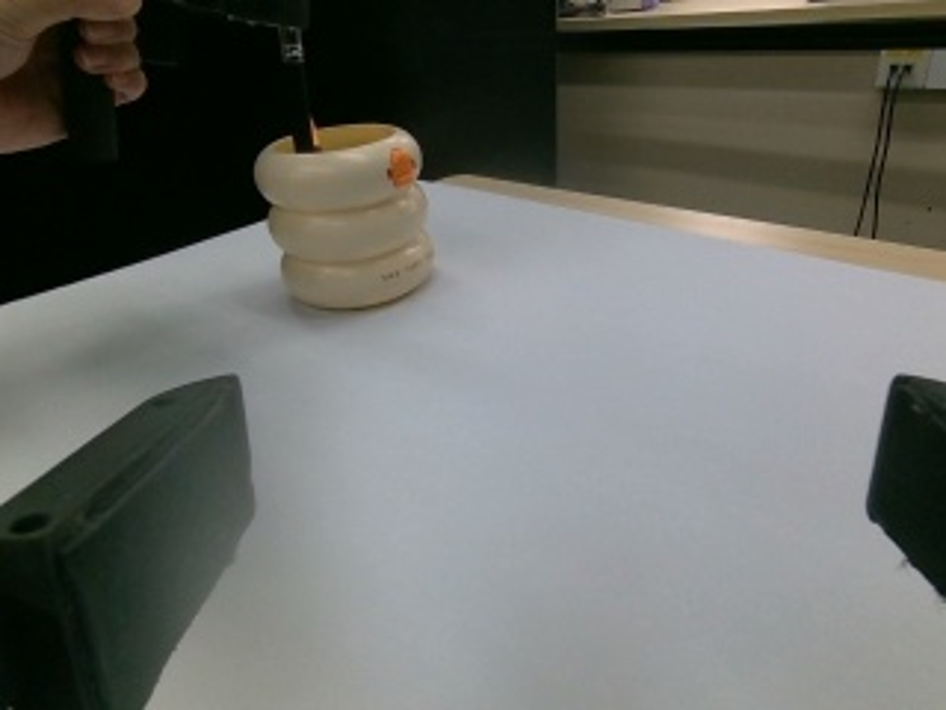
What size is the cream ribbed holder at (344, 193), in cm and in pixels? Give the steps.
True span ≈ 9.8 cm
Opposite edges: (270, 226), (428, 206)
Apparent span = √((428 - 270)² + (226 - 206)²) = 159 px
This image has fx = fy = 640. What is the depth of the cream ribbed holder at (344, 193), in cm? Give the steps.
Distance = focal length × true span / apparent span = 640 × 9.8 / 159 = 39.4 cm
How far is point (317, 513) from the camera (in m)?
0.25
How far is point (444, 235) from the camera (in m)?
0.51
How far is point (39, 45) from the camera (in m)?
0.33
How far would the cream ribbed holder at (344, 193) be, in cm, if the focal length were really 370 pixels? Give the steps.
Distance = focal length × true span / apparent span = 370 × 9.8 / 159 = 22.8 cm
